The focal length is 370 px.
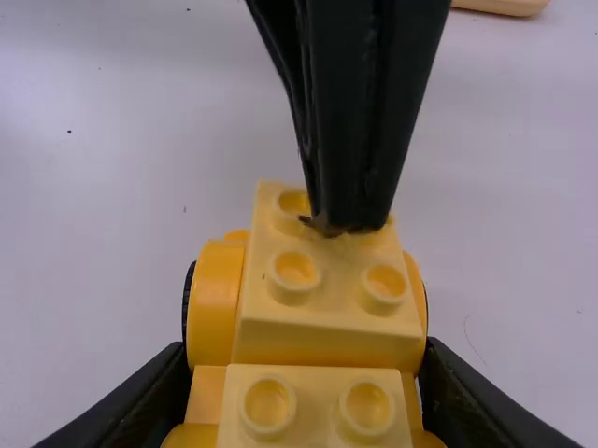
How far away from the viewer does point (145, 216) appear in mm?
133

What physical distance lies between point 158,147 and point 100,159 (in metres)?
0.023

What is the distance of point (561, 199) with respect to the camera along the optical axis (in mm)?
164

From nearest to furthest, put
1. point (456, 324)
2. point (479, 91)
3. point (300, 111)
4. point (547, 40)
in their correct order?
point (300, 111) < point (456, 324) < point (479, 91) < point (547, 40)

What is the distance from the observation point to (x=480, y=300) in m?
0.125

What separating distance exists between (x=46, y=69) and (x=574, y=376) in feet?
0.851

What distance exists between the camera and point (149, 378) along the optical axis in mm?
74

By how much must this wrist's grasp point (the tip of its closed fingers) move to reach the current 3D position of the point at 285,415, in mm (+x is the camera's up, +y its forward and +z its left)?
(4, -35, 3)

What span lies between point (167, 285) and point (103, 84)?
0.412 ft

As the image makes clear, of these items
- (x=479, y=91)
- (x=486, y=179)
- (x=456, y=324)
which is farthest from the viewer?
(x=479, y=91)

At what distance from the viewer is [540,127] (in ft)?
0.658

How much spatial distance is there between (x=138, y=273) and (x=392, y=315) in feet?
0.280

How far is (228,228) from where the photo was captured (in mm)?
134

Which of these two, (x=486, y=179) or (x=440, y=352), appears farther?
(x=486, y=179)

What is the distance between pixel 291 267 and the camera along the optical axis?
0.072m

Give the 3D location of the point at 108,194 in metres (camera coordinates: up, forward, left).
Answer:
(0.013, 0.138, 0.072)

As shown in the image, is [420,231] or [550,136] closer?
[420,231]

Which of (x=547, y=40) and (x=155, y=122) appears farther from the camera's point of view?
(x=547, y=40)

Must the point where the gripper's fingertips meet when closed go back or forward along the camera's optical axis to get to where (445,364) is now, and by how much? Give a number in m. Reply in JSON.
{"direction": "back", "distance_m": 0.018}

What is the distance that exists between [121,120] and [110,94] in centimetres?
2.3

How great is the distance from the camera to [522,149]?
0.607 ft

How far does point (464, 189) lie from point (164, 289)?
0.129 metres

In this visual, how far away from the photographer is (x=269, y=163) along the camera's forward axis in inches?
6.21

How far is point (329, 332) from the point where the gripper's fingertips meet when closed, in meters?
0.034

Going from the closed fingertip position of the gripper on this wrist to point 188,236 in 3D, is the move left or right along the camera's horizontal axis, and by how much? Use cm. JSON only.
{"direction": "left", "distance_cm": 4.0}

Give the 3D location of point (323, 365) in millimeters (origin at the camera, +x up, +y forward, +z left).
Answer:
(-25, 68, -4)

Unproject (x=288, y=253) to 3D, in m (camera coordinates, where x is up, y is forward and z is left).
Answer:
(-0.005, 0.072, 0.002)
